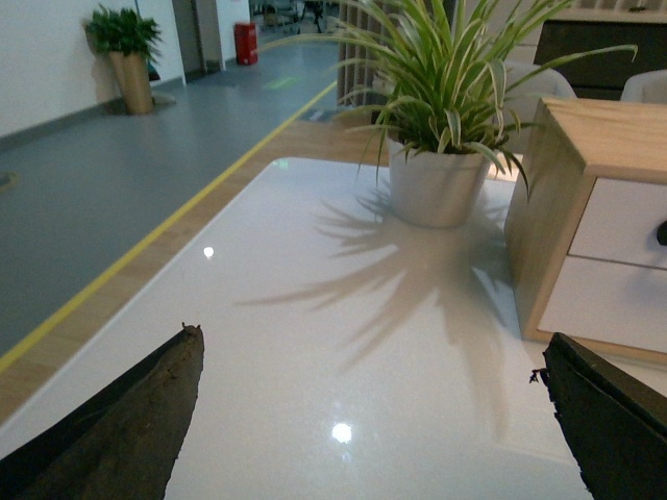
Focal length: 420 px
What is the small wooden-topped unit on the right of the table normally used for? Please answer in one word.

Storage

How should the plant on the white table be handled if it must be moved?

It should be lifted by its pot with a steady, upright grip, taking care not to crush or pull the leaves.

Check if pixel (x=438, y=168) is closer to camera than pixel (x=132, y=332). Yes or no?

no

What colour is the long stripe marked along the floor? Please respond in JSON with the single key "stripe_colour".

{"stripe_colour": "yellow"}

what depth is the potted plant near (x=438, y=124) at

22.7 inches

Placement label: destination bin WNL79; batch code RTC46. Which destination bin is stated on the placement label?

The stated destination bin is WNL79.

